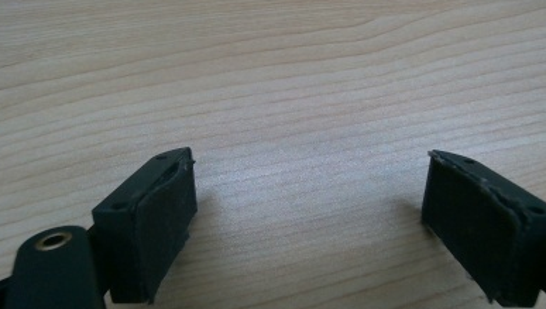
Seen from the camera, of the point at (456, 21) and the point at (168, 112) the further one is the point at (456, 21).
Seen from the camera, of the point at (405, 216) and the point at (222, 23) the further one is the point at (222, 23).
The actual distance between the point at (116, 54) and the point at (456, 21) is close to 166 millimetres.
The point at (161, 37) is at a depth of 146 millimetres.
